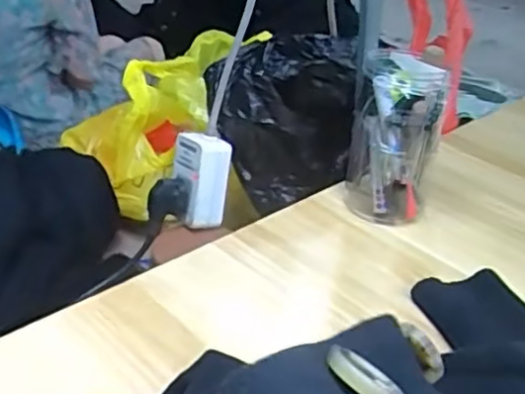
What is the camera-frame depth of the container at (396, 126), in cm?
65.3
